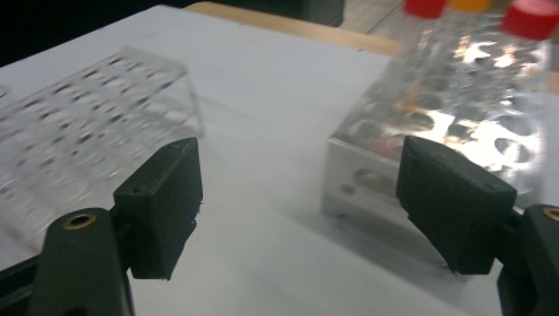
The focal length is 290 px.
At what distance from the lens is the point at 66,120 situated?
0.189 metres

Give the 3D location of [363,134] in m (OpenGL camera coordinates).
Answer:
(0.048, 0.013, -0.164)

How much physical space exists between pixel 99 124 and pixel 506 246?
0.211m

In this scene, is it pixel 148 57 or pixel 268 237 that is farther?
pixel 148 57

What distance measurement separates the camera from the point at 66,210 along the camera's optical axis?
187mm

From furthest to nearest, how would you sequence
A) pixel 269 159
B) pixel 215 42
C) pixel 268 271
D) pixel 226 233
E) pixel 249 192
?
pixel 215 42
pixel 269 159
pixel 249 192
pixel 226 233
pixel 268 271

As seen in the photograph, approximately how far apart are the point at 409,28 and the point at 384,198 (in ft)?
0.316

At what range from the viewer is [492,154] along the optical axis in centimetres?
15.0

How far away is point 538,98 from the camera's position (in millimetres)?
182

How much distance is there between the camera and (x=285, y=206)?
218 mm

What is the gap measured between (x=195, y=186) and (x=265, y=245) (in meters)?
0.116

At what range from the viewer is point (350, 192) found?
0.182 meters

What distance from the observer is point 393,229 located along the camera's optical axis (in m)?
0.181

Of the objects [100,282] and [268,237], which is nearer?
[100,282]

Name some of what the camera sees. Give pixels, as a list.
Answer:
- metal rack [422,132]
- clear rack [85,124]

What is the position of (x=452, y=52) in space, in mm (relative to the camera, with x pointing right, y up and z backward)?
(118, 72, -193)

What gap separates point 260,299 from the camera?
0.563 ft

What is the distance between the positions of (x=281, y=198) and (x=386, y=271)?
0.089 m
